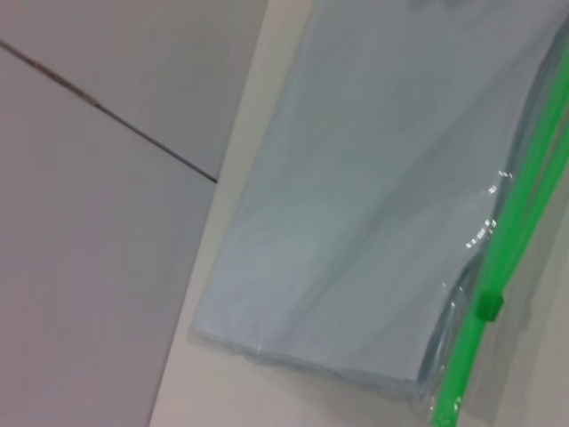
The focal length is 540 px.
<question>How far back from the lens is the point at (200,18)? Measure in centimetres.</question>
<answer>45.6 cm</answer>
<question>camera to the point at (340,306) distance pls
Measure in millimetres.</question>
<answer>327 mm</answer>
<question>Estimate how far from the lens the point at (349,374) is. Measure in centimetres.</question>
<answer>30.4 cm</answer>
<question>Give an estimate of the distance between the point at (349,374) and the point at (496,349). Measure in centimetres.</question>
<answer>8.2 cm</answer>
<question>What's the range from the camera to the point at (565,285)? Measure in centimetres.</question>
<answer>25.0 cm</answer>
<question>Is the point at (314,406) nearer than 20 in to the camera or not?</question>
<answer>Yep</answer>
